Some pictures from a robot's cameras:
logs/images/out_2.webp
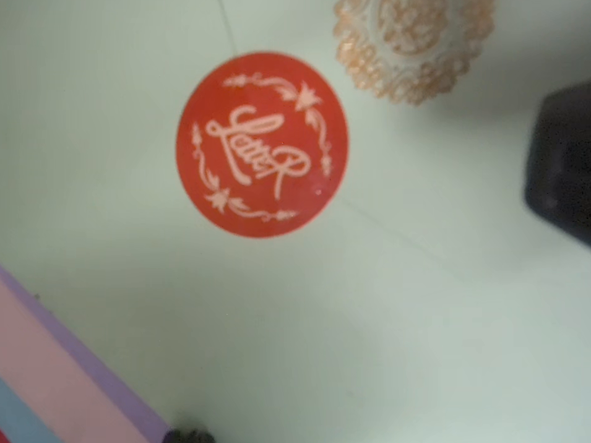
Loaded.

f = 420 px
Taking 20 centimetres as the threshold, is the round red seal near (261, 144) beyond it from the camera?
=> nope
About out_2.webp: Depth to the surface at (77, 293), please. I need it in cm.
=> ~8.0 centimetres
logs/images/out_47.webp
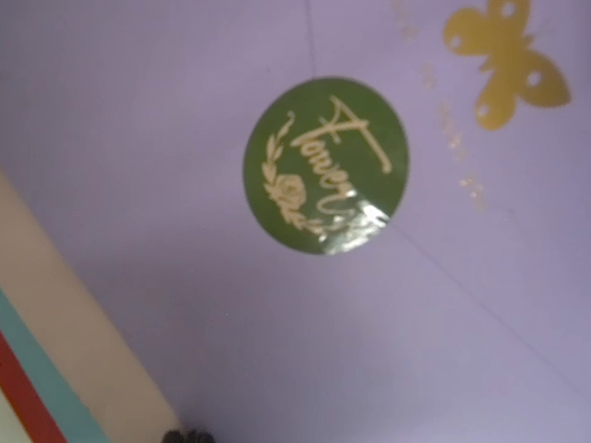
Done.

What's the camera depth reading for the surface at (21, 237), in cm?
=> ~7.9 centimetres
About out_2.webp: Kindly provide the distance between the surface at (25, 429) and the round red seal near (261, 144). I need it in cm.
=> ~8.1 centimetres
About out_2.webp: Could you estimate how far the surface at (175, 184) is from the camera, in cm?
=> ~7.9 centimetres
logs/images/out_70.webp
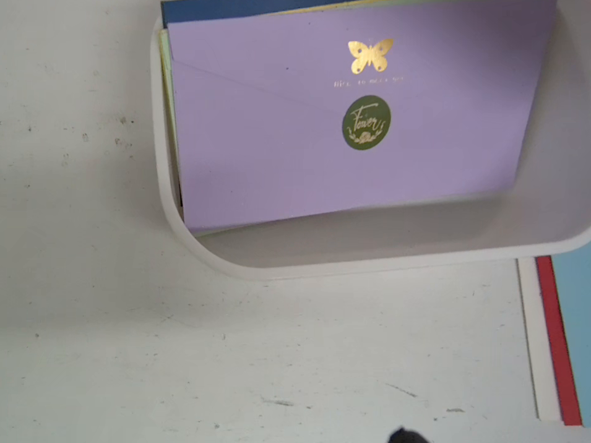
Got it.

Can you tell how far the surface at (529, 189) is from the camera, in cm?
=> ~30.5 centimetres
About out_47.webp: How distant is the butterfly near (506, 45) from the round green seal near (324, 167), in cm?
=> ~3.6 centimetres
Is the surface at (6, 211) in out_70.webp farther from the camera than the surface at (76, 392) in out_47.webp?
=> yep
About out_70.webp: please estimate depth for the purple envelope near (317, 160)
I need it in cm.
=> ~24.9 centimetres
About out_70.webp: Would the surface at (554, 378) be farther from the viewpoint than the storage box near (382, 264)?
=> yep
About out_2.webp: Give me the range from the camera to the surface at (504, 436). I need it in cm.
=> ~10.6 centimetres
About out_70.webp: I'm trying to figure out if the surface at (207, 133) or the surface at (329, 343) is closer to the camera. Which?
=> the surface at (207, 133)
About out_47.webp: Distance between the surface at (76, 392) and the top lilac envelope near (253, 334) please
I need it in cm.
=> ~4.5 centimetres
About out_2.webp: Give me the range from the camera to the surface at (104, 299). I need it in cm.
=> ~8.2 centimetres
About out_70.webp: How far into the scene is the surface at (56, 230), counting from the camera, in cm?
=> ~23.3 centimetres
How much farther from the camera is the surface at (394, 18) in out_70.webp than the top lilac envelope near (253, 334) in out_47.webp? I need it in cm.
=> 14.1 centimetres
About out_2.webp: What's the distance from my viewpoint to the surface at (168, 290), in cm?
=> ~8.4 centimetres
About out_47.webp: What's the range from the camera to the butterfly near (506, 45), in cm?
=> ~8.4 centimetres
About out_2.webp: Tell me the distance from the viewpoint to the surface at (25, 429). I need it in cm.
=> ~8.5 centimetres
